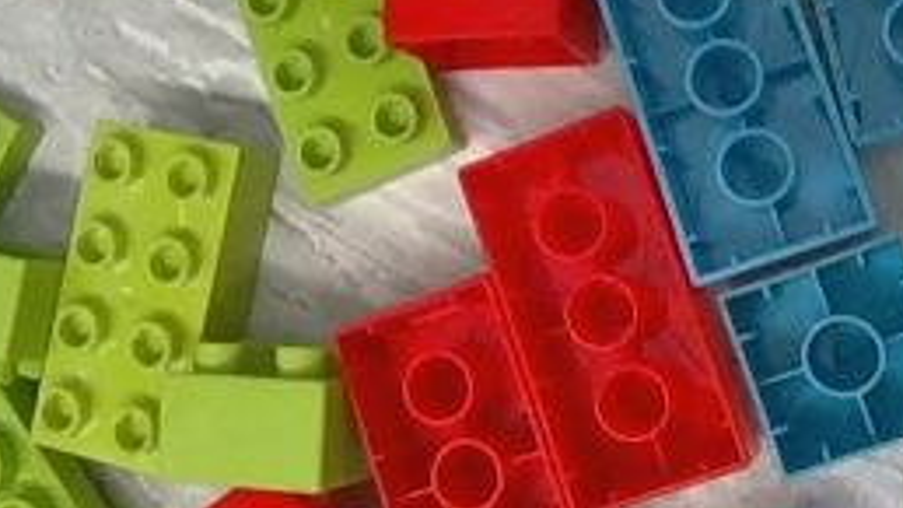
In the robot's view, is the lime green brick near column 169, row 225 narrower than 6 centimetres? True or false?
true
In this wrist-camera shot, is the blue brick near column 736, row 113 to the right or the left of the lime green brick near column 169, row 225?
right
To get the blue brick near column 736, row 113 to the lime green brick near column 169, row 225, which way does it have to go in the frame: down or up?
down
